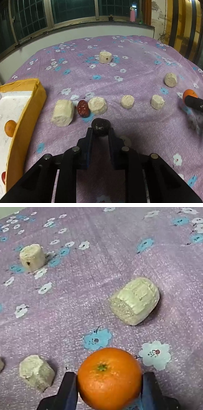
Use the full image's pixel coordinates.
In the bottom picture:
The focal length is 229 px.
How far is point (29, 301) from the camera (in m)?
0.24
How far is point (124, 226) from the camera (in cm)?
29.7
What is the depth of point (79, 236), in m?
0.32
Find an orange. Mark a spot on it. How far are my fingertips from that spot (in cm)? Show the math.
Where the fingertips would meet: pixel (109, 385), depth ≈ 12.9 cm
Orange: pixel (110, 379), depth ≈ 10.0 cm
Ahead = object depth − fingertip depth = 10.0 − 12.9 = -2.9 cm
Right of the fingertips ≈ 0.0 cm
Down from the fingertips ≈ -1.1 cm
Total distance = √(ahead² + right² + down²) = √((-2.9)² + 0.0² + (-1.1)²) = 3.1 cm
